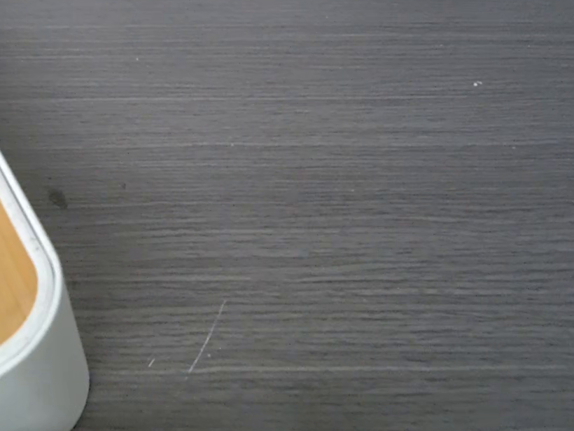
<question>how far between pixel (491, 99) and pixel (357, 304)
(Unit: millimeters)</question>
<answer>145 mm.</answer>
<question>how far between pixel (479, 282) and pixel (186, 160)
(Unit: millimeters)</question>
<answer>121 mm.</answer>
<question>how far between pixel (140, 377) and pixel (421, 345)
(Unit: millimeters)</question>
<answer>96 mm.</answer>
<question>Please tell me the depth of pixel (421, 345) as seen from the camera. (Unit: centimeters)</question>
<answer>17.6 cm.</answer>
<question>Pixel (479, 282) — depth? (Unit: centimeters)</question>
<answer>19.8 cm.</answer>
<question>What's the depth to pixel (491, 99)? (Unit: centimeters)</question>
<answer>27.2 cm.</answer>
